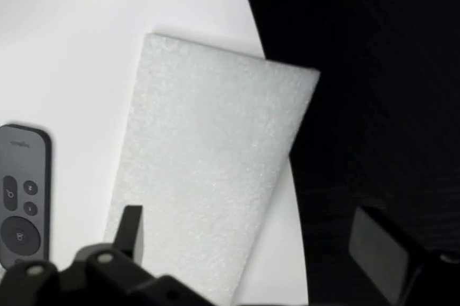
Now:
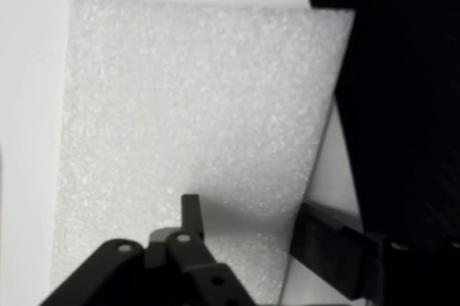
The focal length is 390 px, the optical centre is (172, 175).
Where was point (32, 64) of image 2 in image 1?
[79, 80]
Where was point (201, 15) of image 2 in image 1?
[201, 58]
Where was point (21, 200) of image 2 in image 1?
[70, 173]
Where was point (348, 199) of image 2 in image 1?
[286, 164]
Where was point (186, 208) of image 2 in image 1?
moved
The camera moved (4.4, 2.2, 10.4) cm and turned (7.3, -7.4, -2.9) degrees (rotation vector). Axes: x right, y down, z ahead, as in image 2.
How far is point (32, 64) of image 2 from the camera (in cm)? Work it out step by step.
Match in image 1: (79, 80)
Lens distortion: small
Corrected for the turn = (79, 80) rotated by (-7.3, 7.4, 2.9) degrees = (136, 130)
Parallax in x = 136 - 32 = 104 px
Pixels from centre = 136 - 172 = -36 px
Depth = (focal length · move right - pixels from centre · move ahead) / parallax = (390 · 4.4 - (-36) · 10.4) / 104 = (1716 - (-374.4)) / 104 = 2090.4 / 104 = 20.1 cm
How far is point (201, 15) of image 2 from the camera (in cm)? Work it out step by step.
Match in image 1: (201, 58)
Lens distortion: small
Corrected for the turn = (201, 58) rotated by (-7.3, 7.4, 2.9) degrees = (255, 112)
Parallax in y = 112 - 15 = 97 px
Pixels from centre = 112 - 175 = -63 px
Depth = (focal length · move down - pixels from centre · move ahead) / parallax = (390 · 2.2 - (-63) · 10.4) / 97 = (858 - (-655.2)) / 97 = 1513.2 / 97 = 15.6 cm
